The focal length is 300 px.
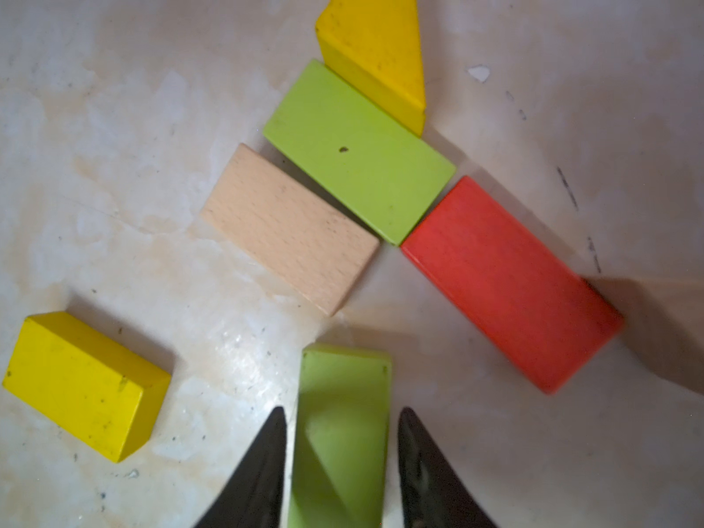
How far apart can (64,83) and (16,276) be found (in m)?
0.088

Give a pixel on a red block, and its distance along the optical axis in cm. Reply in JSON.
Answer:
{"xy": [508, 279], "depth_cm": 9.2}

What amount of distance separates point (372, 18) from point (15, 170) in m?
0.175

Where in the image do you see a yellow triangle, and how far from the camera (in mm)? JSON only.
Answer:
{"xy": [375, 59], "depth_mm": 83}

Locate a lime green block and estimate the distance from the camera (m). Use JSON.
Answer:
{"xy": [357, 151], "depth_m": 0.098}

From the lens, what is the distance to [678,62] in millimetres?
102

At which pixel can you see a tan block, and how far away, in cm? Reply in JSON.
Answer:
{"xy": [289, 229], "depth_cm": 10.1}

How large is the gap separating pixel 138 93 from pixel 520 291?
167 mm

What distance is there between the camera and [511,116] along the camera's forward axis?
107 mm

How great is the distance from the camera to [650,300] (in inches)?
3.03

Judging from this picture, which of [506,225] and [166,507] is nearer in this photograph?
[506,225]

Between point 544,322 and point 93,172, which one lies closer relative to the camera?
point 544,322

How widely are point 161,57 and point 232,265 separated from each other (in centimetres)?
9.2

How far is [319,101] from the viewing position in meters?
0.100

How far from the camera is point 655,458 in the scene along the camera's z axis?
0.100 metres

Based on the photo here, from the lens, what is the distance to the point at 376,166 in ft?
0.319

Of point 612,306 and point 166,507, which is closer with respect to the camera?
point 612,306

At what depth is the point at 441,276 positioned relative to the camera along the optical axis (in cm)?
9.4

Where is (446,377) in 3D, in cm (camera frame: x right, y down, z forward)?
(3.3, 3.7, 10.8)

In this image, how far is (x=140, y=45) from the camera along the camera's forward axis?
0.124 metres

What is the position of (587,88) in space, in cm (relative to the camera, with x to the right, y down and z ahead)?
(7.9, -5.5, 10.5)

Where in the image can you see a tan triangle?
(687, 329)
